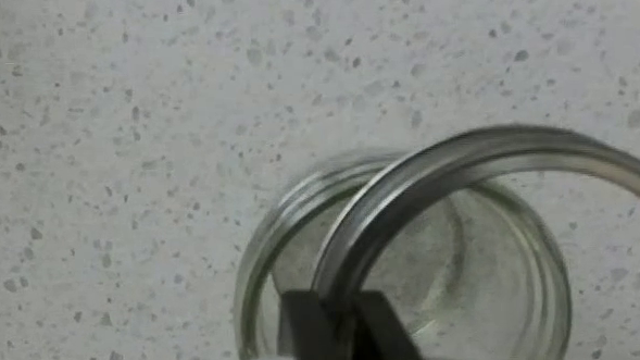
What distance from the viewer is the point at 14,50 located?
240 millimetres

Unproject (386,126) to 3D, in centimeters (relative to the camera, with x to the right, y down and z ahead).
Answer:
(2.0, -1.6, 25.9)

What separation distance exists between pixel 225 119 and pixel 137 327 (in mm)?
77

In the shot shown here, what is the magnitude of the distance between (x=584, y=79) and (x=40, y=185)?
172 millimetres

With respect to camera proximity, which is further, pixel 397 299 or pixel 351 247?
pixel 397 299

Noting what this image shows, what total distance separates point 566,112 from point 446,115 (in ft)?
0.12

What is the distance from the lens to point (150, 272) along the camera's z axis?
260 millimetres

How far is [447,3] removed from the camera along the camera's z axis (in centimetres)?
25.3

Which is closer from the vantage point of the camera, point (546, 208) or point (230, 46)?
point (230, 46)

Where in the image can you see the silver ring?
(527, 146)

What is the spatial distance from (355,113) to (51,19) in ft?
0.32

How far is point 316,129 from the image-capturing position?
0.842 feet

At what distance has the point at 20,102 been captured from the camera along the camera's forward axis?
9.60 inches

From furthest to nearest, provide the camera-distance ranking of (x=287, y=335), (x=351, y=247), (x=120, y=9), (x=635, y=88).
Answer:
(x=635, y=88)
(x=120, y=9)
(x=351, y=247)
(x=287, y=335)

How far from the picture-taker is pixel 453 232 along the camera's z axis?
0.869 feet

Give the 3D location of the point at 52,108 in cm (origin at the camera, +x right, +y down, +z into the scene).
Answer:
(-8.4, -2.3, 24.5)

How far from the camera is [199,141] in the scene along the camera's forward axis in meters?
0.25

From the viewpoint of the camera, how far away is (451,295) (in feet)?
0.88
